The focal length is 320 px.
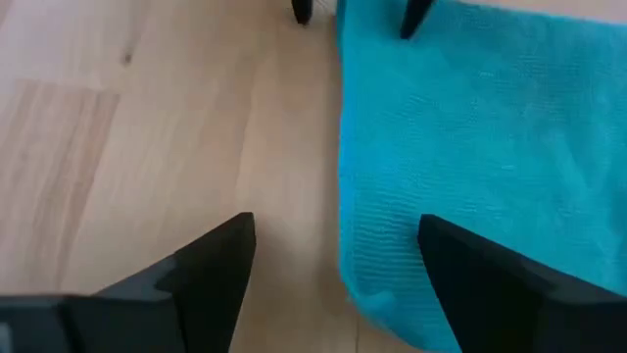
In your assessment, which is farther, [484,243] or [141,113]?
[141,113]

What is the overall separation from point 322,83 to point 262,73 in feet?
0.080

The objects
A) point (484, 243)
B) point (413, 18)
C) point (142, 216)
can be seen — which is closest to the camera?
point (484, 243)

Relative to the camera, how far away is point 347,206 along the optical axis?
0.378 feet

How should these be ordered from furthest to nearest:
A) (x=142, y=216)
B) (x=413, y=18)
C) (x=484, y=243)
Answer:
1. (x=413, y=18)
2. (x=142, y=216)
3. (x=484, y=243)

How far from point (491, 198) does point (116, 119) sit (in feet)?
0.472

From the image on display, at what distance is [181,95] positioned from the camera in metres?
0.119

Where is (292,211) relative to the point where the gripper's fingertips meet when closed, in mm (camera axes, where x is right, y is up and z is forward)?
(-18, 7, 5)

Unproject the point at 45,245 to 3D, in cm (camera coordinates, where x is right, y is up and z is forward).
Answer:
(-8.4, -2.1, 9.9)

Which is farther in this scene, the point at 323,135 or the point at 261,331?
the point at 323,135

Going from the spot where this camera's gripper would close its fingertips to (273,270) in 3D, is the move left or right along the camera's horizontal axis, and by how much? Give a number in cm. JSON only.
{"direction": "left", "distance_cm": 2.4}

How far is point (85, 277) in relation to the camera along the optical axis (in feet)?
0.323

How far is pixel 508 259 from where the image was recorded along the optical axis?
75 millimetres

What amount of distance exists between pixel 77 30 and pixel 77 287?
0.094 metres

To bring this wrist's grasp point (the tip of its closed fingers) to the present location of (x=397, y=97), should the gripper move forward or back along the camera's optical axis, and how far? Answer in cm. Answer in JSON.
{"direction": "forward", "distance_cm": 2.2}

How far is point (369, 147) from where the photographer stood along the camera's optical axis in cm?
12.3

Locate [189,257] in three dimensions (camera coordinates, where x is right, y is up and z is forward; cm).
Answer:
(-2.8, -1.8, 7.3)

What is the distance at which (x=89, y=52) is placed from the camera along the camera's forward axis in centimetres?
11.8

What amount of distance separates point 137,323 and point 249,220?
5.8 cm

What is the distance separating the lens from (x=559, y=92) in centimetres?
14.6

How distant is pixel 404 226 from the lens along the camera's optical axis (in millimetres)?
116

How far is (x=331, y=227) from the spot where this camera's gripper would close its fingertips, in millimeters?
7

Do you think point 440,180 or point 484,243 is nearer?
point 484,243

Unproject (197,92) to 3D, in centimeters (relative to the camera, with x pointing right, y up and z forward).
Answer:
(-4.4, 3.2, 12.0)

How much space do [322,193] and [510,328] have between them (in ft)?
0.225

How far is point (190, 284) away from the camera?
6.3 centimetres

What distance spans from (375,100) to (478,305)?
0.082 meters
